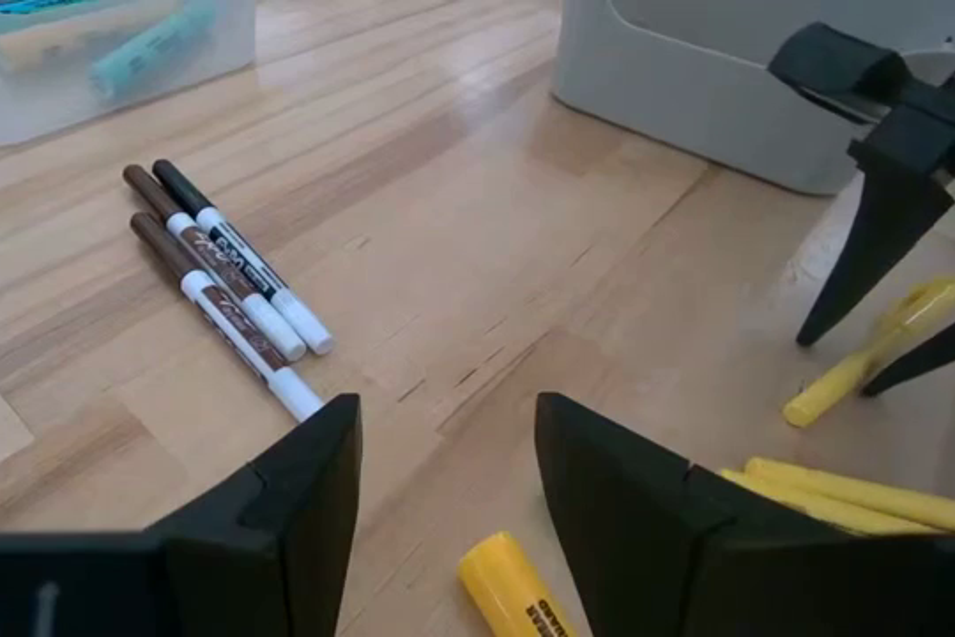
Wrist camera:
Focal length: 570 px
**Question:** From the camera's view, a person staring at the chunky yellow marker at pixel <913, 505> hears 'look at the chunky orange-yellow marker at pixel <531, 609>'. Which way do they turn, right or left? Answer in JSON.
**Answer:** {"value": "left"}

**Question:** Picture this frame reflected across its horizontal center line. On which side of the chunky orange-yellow marker at pixel <531, 609>, right or left, does the chunky yellow marker at pixel <913, 505> land? Answer in JSON.
**Answer:** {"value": "right"}

**Question:** In pixel coordinates where y counts downward from the top row, which of the chunky orange-yellow marker at pixel <531, 609> or the chunky yellow marker at pixel <913, 505> has the smaller y value? Answer in JSON.
**Answer:** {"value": "the chunky yellow marker"}

